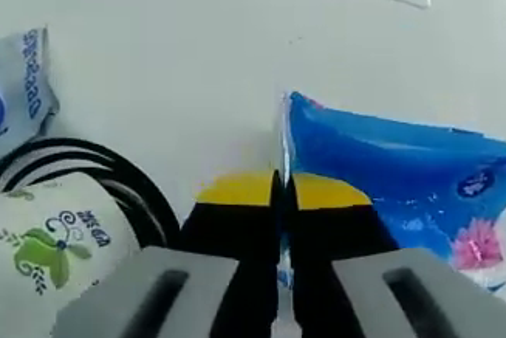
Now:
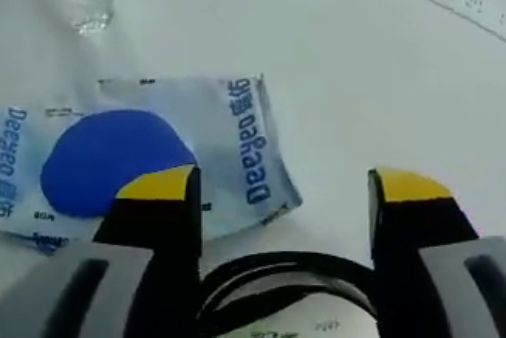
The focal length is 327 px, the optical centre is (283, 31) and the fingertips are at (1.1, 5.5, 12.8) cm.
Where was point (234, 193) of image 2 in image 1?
[21, 112]
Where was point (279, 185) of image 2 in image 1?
[46, 95]
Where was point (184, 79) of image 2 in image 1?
out of view
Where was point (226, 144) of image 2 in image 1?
[18, 78]
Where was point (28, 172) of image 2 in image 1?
out of view
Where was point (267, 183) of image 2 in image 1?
[39, 96]
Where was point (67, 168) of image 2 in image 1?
out of view
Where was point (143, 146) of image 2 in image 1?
out of view
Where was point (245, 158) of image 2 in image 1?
[27, 83]
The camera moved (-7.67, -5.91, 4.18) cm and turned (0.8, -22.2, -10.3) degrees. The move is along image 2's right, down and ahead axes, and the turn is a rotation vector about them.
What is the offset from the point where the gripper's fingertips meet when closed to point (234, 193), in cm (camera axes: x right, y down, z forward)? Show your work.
In image 1: (21, 112)
Lens distortion: noticeable, but triangulation still works here
Without the rotation = (21, 112) rotated by (-0.8, 22.2, 10.3) degrees = (177, 72)
Disparity in y = 72 − 193 = -121 px
Pixels from centre = 72 − 31 = 41 px
Depth = (focal length × move down − pixels from centre × move ahead) ÷ disparity = (327 × (-5.91) − 41 × 4.18) ÷ (-121) = (-1932.57 − 171.38) ÷ (-121) = -2103.95 ÷ (-121) = 17.4 cm
Right of the camera ≈ -2.9 cm
Down from the camera ≈ 9.5 cm
Offset = (right, down, depth) − fingertips = (-2.9, 9.5, 17.4) − (1.1, 5.5, 12.8) = (-4.0, 4.0, 4.6) cm
Is that point where the fingertips would close? no
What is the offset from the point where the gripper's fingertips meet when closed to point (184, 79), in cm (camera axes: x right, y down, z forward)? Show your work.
In image 1: out of view, so can't triangulate
Estimated depth ≈ 22.9 cm
Right of the camera ≈ -7.2 cm
Down from the camera ≈ 3.5 cm
Offset = (right, down, depth) − fingertips = (-7.2, 3.5, 22.9) − (1.1, 5.5, 12.8) = (-8.3, -2.0, 10.1) cm
Is that point where the fingertips would close? no
